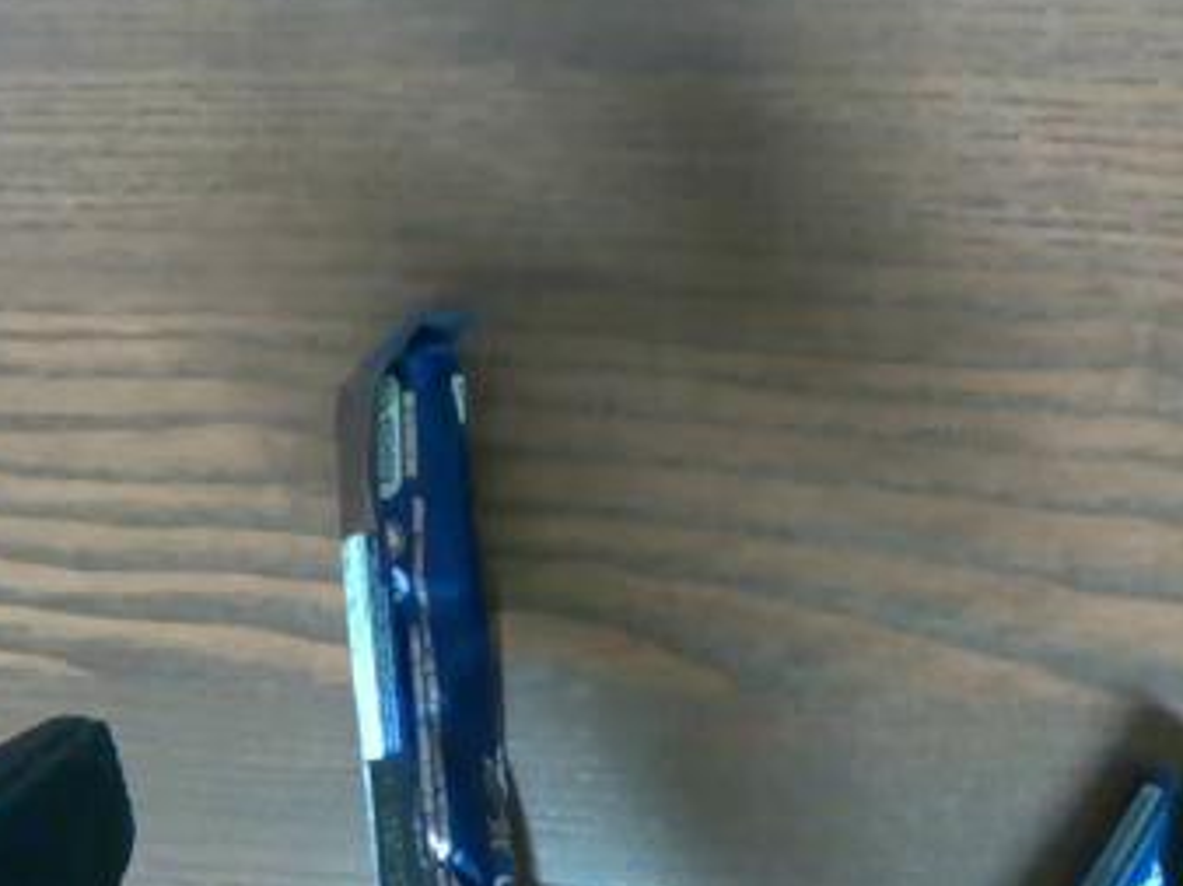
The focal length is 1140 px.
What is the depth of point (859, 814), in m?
0.228
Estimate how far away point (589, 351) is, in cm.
25.4
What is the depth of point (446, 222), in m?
0.263
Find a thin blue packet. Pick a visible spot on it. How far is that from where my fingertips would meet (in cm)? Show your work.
Where the fingertips would meet: pixel (622, 787), depth ~ 9.5 cm
Thin blue packet: pixel (421, 628), depth ~ 21.3 cm
Ahead = object depth - fingertip depth = 21.3 - 9.5 = 11.8 cm
Right of the fingertips ~ -3.9 cm
Down from the fingertips ~ 1.2 cm
Distance = sqrt(ahead**2 + right**2 + down**2) = sqrt(11.8**2 + (-3.9)**2 + 1.2**2) = 12.5 cm
